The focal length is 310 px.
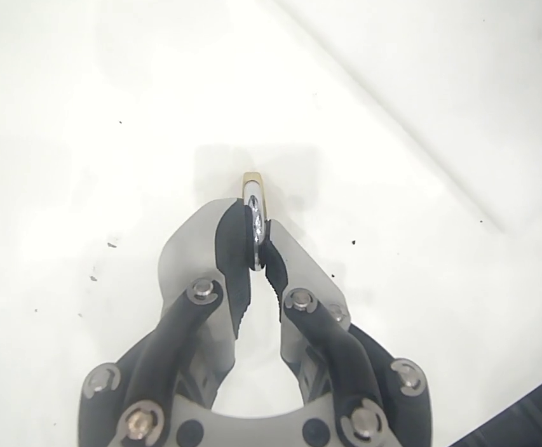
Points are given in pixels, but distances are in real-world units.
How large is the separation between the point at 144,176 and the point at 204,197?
0.035 m

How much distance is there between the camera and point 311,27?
0.521 ft

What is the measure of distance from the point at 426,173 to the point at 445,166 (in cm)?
1.2

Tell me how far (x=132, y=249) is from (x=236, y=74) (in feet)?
0.376

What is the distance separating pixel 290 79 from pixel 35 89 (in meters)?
0.139

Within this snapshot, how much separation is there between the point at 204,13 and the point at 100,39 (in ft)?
0.187

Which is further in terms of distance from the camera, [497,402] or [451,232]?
[497,402]

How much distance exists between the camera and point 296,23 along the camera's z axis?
0.159 m

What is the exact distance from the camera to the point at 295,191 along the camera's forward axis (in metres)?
0.175

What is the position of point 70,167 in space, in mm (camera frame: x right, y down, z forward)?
(-112, -32, 164)

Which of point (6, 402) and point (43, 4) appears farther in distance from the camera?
point (6, 402)

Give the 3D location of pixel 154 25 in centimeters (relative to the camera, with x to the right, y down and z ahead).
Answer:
(-6.1, -10.4, 15.5)

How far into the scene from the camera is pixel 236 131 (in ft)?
0.546

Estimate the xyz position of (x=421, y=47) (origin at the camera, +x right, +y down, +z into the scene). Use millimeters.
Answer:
(82, -96, 164)

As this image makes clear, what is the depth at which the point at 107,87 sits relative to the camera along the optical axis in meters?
0.159

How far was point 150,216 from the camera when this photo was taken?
17.2 centimetres

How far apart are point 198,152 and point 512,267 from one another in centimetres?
21.0

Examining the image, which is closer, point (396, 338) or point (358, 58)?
point (358, 58)

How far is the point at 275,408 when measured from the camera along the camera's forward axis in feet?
0.660

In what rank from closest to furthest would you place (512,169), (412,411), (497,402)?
(412,411) → (512,169) → (497,402)

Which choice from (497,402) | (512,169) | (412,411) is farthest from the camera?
(497,402)

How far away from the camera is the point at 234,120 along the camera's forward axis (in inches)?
6.52

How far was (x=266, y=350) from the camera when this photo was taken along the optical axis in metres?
0.193
